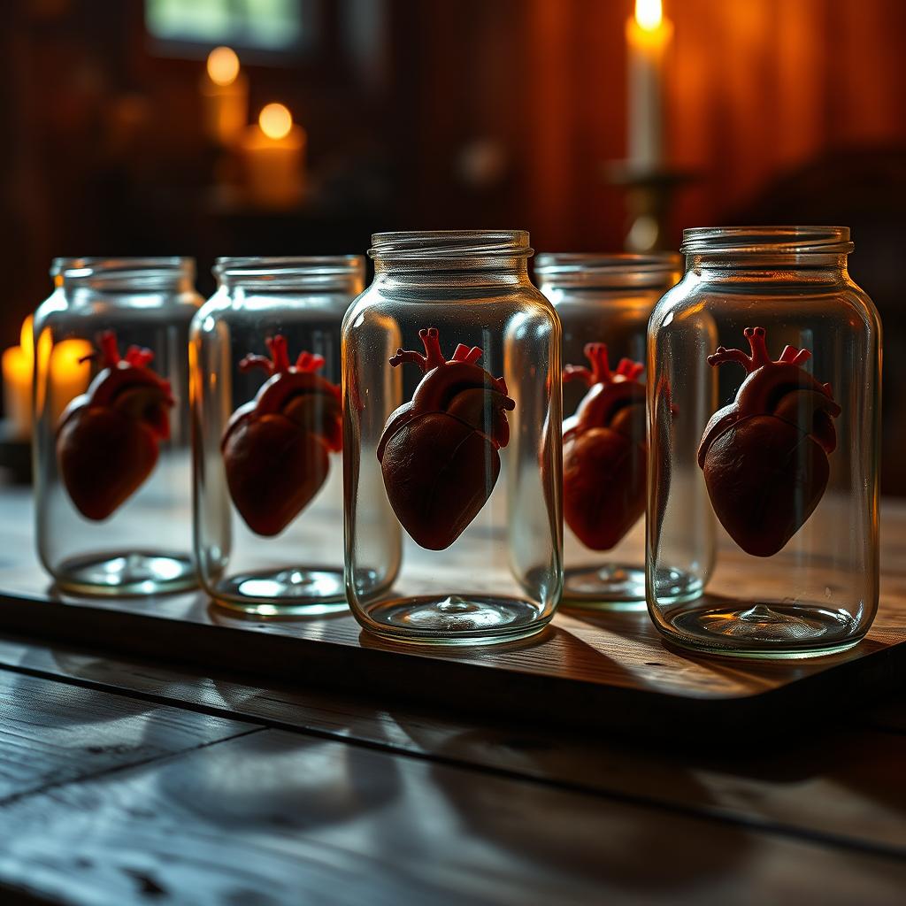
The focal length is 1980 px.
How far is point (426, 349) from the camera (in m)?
0.847
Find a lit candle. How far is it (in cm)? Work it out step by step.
Location: (275, 158)
Edge pixels: (273, 104), (275, 206)
Span in the image = √((275 − 273)² + (206 − 104)²) = 102 px
True span ≈ 11.0 cm
Depth = focal length × true span ÷ span in the image = 1980 × 11.0 ÷ 102 = 213.5 cm
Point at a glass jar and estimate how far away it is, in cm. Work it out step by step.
Location: (763, 444)
Edge pixels: (763, 654), (766, 226)
Span in the image = √((766 − 763)² + (654 − 226)²) = 428 px
True span ≈ 17.9 cm
Depth = focal length × true span ÷ span in the image = 1980 × 17.9 ÷ 428 = 82.8 cm
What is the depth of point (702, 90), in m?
2.249
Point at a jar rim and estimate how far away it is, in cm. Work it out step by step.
Location: (766, 240)
Edge pixels: (683, 240), (848, 240)
Span in the image = 848 − 683 = 165 px
True span ≈ 6.8 cm
Depth = focal length × true span ÷ span in the image = 1980 × 6.8 ÷ 165 = 81.6 cm
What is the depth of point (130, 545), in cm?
106.4
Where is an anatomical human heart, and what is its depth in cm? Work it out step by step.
Location: (769, 447)
Edge pixels: (758, 556), (763, 329)
Span in the image = √((763 − 758)² + (556 − 329)²) = 227 px
True span ≈ 9.3 cm
Depth = focal length × true span ÷ span in the image = 1980 × 9.3 ÷ 227 = 81.1 cm
